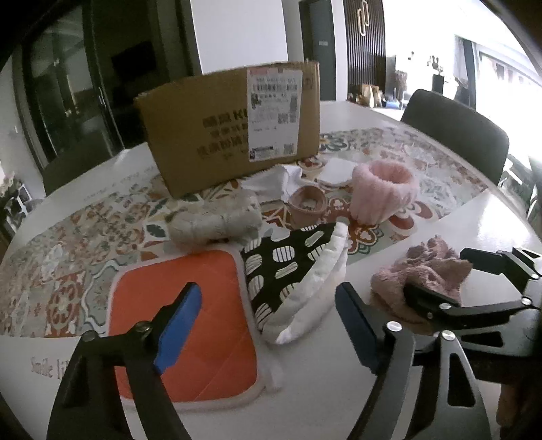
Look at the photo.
| less depth (pixel (229,280) vs pixel (225,100)) | pixel (229,280) |
| pixel (300,180)/pixel (174,371) closer to camera | pixel (174,371) |
| range to pixel (366,165) (centimetres) | 19.2 |
| pixel (284,92) camera depth (centimetres) | 22.3 |
| pixel (176,304) depth value (centimetres) | 8.5 |
| Euclidean pixel (284,92)–pixel (229,280) (centimetres) | 22.9 |
